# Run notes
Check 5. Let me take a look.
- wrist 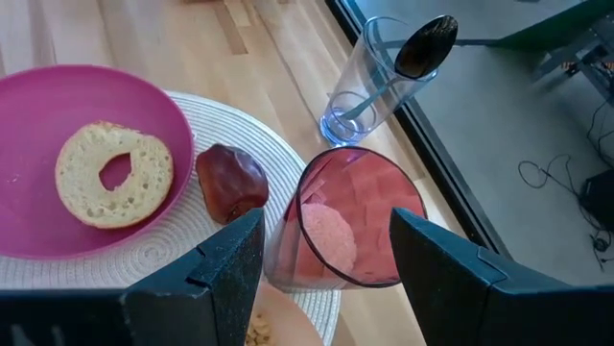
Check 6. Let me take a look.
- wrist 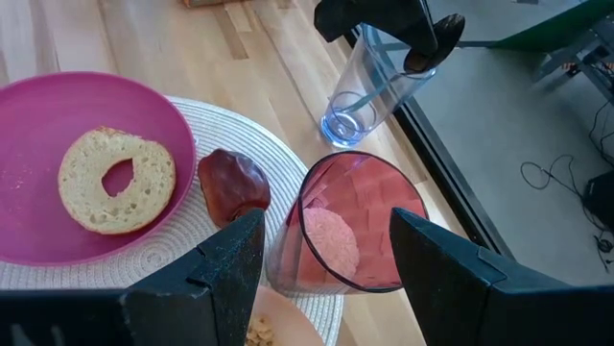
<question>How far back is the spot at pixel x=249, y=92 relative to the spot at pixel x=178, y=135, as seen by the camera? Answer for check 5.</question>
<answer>8.1 cm.</answer>
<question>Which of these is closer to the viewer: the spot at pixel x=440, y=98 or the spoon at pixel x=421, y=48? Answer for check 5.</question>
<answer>The spoon at pixel x=421, y=48.</answer>
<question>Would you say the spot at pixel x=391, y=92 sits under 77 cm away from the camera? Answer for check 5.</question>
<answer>Yes.</answer>
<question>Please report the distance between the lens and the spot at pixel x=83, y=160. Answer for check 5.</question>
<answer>27.8 cm.</answer>
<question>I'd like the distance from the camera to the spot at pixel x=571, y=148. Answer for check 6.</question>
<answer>222.2 cm.</answer>
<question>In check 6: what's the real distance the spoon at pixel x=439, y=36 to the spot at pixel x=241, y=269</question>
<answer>26.0 cm.</answer>
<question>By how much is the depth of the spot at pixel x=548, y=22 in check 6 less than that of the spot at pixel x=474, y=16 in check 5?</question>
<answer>44.7 cm.</answer>
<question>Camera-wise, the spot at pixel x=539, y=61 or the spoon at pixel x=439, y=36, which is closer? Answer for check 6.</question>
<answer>The spoon at pixel x=439, y=36.</answer>
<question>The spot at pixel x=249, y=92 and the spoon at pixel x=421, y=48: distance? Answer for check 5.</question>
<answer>21.9 cm.</answer>
